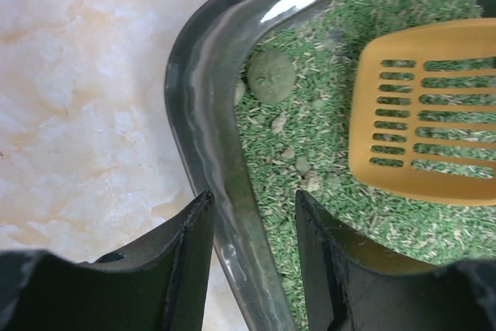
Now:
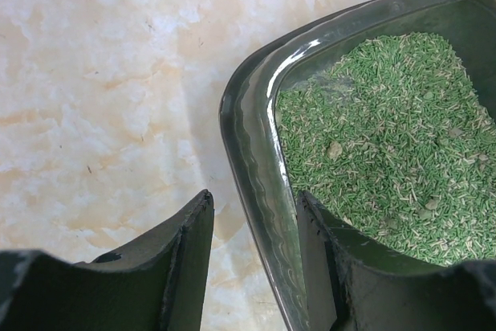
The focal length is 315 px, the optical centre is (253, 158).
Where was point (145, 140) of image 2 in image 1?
[70, 112]
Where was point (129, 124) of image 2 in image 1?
[46, 92]
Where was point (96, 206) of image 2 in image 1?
[17, 196]
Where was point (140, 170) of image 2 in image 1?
[68, 151]
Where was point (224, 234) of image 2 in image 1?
hidden
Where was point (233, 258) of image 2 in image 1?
hidden
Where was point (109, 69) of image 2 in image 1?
[5, 12]
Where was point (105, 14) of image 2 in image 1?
out of view
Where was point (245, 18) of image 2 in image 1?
out of view
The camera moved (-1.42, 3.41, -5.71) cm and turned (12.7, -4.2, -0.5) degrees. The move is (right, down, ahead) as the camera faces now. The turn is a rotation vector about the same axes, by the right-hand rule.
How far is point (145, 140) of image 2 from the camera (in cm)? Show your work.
In image 1: (70, 112)
Lens distortion: small
Without the rotation = (70, 112) rotated by (-12.7, 4.2, 0.5) degrees = (101, 181)
Disparity in x = 101 − 145 = -44 px
Pixels from centre = 101 − 253 = -152 px
Depth = (focal length × move right − pixels from centre × move ahead) ÷ disparity = (315 × (-1.42) − (-152) × (-5.71)) ÷ (-44) = (-447.3 − 867.92) ÷ (-44) = -1315.22 ÷ (-44) = 29.9 cm
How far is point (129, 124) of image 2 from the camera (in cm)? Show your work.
In image 1: (46, 92)
Lens distortion: small
Without the rotation = (46, 92) rotated by (-12.7, 4.2, 0.5) degrees = (82, 162)
Disparity in x = 82 − 129 = -47 px
Pixels from centre = 82 − 253 = -171 px
Depth = (focal length × move right − pixels from centre × move ahead) ÷ disparity = (315 × (-1.42) − (-171) × (-5.71)) ÷ (-47) = (-447.3 − 976.41) ÷ (-47) = -1423.71 ÷ (-47) = 30.3 cm
